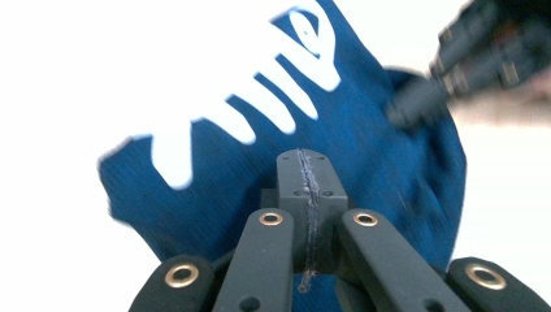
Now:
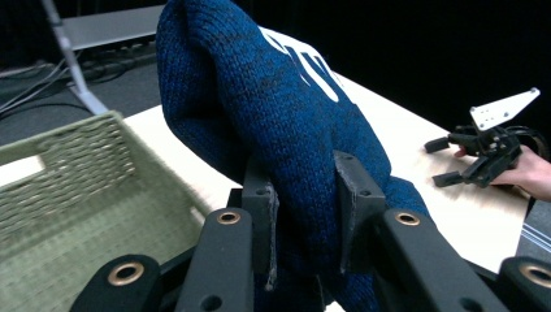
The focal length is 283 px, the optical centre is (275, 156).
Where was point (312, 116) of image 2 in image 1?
moved
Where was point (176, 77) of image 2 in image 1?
moved
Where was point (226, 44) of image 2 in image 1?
moved
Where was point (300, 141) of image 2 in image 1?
moved
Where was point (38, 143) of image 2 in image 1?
out of view
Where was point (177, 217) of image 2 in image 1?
out of view
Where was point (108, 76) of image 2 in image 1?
out of view
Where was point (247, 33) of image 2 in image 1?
moved
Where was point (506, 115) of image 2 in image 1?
out of view
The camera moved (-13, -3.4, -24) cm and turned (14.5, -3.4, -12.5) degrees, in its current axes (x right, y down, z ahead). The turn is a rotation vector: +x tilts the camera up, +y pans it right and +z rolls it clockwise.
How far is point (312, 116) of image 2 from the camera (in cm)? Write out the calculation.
In image 1: it moved, so can't triangulate
Depth by eye ≈ 9.0 cm
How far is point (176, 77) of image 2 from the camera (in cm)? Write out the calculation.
In image 1: it moved, so can't triangulate
Depth by eye ≈ 9.2 cm
